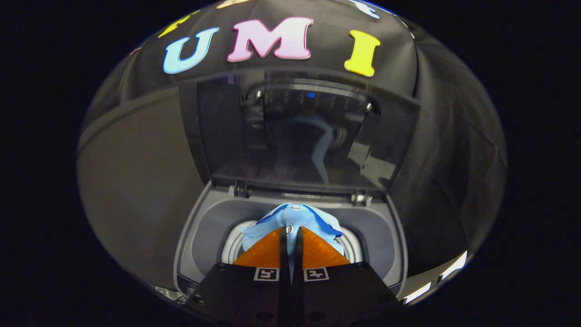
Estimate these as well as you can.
<question>Could you check which is nearer to the camera, point <242, 260> or point <212, 253>?</question>
<answer>Point <242, 260>, it seems.</answer>
<question>How far back from the lens is point <357, 105>? (in cm) A rough figure will do.</question>
<answer>That's 18 centimeters.</answer>
<question>Does point <353, 128> sit beyond the 10 centimeters mark from the camera? Yes or no?</question>
<answer>yes</answer>
<question>Is distance camera to point <223, 131> smaller than 40 centimeters? Yes or no?</question>
<answer>yes</answer>
<question>Judging from the image, how far is point <223, 131> from point <353, 128>? (in cm) A rough figure will do.</question>
<answer>About 20 centimeters.</answer>
<question>Is point <261, 187> in excess of 14 centimeters from the lens? Yes or no?</question>
<answer>yes</answer>
